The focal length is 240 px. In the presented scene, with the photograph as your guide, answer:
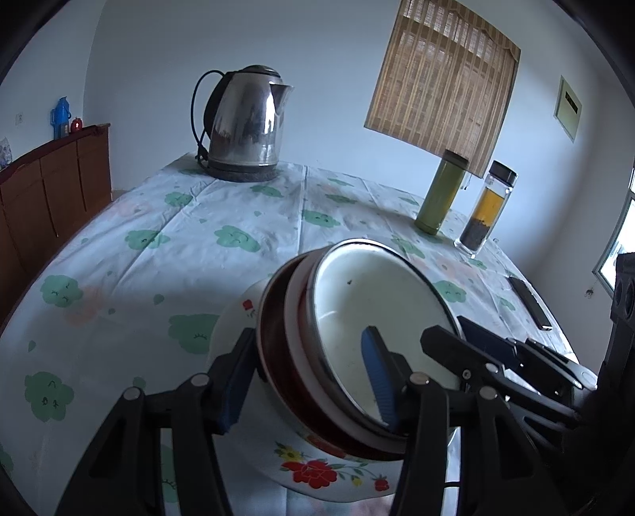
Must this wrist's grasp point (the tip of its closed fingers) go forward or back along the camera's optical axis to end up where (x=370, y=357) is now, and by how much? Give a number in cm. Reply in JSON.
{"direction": "back", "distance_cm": 2.8}

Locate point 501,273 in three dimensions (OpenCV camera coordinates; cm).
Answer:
(45.2, 0.5, 44.4)

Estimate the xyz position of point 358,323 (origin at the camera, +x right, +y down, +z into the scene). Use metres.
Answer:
(0.031, 0.034, 0.155)

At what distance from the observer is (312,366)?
8.7 cm

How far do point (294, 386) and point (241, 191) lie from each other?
1.287ft

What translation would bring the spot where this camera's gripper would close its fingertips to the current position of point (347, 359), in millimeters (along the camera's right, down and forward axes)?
(23, 20, 14)

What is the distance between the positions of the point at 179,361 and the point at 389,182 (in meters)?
1.912

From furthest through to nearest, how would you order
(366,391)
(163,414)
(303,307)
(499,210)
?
1. (499,210)
2. (366,391)
3. (303,307)
4. (163,414)

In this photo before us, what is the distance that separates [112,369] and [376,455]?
0.604 ft

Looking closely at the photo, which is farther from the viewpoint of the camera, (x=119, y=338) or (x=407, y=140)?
(x=407, y=140)

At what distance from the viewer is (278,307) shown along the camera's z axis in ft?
0.361

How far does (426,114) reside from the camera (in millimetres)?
1408

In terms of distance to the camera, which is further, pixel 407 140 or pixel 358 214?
pixel 407 140

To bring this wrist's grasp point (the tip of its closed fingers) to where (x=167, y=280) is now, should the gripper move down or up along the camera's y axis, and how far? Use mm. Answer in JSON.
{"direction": "up", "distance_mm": 25}

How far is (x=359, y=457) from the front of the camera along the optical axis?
2.89 inches

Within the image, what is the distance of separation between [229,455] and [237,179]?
0.456m

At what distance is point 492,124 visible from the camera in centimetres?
133.4

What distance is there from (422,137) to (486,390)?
1.987 metres

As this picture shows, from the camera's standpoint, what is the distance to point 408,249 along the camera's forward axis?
0.384 metres

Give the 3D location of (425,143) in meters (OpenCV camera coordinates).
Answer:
(0.896, -1.001, 1.549)

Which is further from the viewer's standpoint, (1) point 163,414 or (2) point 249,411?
(2) point 249,411

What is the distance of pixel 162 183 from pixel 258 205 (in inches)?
8.14

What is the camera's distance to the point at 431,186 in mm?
447

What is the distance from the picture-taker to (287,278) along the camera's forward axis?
0.399 feet

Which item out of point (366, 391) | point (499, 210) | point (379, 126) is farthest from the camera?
point (379, 126)

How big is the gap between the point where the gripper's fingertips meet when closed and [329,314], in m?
0.024

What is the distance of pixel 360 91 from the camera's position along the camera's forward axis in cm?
131.9
